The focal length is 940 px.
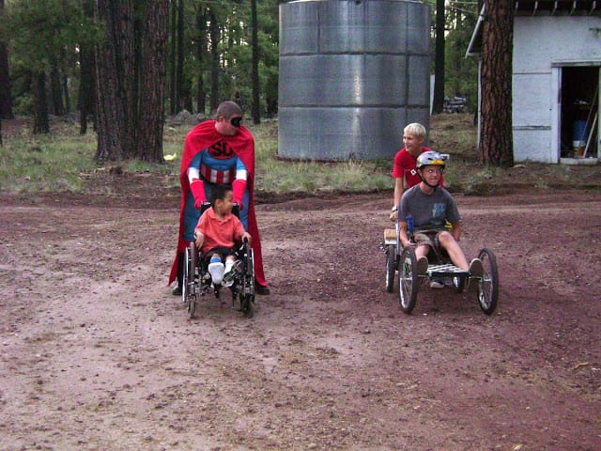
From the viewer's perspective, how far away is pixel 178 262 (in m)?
8.74

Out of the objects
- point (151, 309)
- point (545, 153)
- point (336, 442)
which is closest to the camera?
point (336, 442)

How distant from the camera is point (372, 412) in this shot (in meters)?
5.79

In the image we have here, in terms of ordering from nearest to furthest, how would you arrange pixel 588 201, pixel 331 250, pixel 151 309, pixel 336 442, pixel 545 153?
pixel 336 442 → pixel 151 309 → pixel 331 250 → pixel 588 201 → pixel 545 153

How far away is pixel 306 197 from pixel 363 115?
5.41 metres

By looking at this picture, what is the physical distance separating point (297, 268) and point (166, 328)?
2679 millimetres

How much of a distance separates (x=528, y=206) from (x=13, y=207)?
8.35 meters

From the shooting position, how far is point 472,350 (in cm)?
708

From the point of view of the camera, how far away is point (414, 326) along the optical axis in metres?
7.72

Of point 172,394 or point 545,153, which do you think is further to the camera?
point 545,153

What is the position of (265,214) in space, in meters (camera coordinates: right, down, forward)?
(-0.55, -0.17, 14.62)

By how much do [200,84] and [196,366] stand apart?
53.7m

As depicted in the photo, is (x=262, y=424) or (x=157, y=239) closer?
(x=262, y=424)

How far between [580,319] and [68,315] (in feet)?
14.4

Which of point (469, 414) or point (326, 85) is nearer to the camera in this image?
point (469, 414)

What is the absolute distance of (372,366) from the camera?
670 centimetres

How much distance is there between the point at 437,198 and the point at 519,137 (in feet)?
46.2

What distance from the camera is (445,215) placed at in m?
8.42

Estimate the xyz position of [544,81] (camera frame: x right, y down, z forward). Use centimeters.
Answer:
(559, -331, 2166)

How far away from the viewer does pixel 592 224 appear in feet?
39.6

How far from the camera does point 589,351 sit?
7.19 meters

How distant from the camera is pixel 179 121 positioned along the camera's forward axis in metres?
46.3

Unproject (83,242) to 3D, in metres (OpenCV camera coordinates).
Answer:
(-2.70, 0.22, 11.71)
